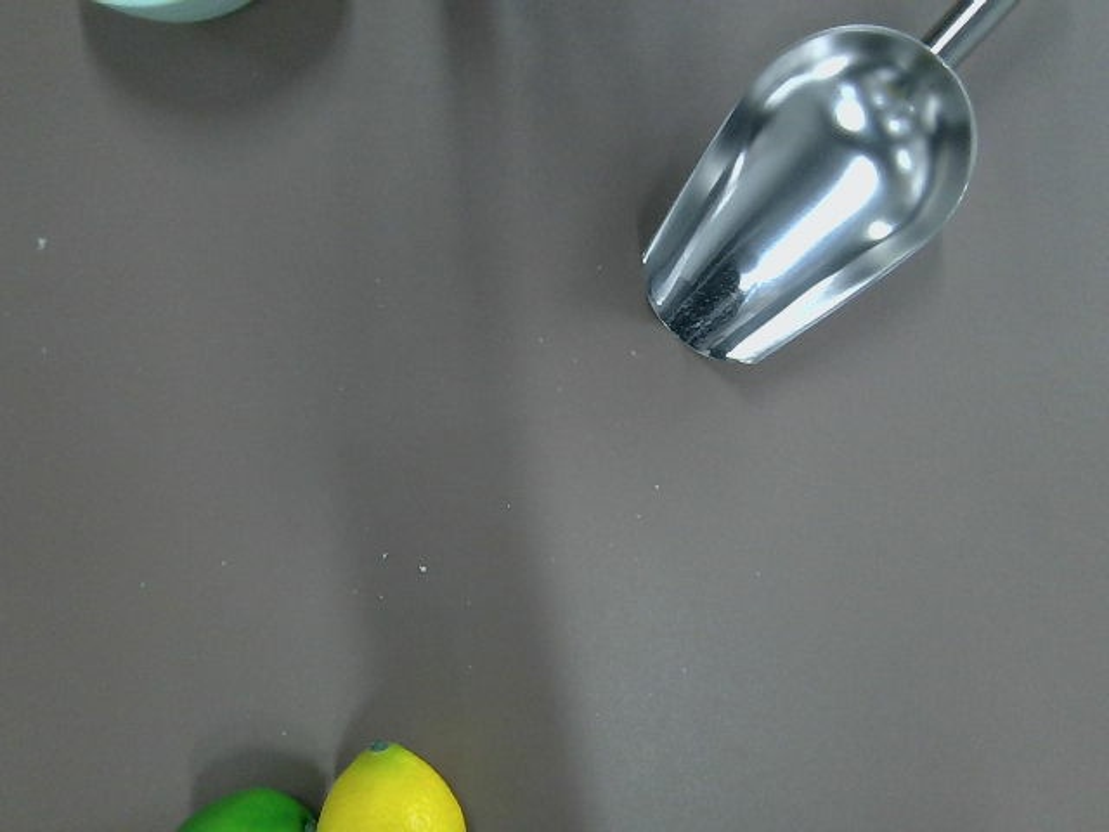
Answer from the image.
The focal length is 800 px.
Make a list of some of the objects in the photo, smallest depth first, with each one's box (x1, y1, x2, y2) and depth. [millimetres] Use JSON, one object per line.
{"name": "metal scoop", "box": [643, 0, 1017, 362], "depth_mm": 343}
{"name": "yellow lemon", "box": [317, 742, 466, 832], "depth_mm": 344}

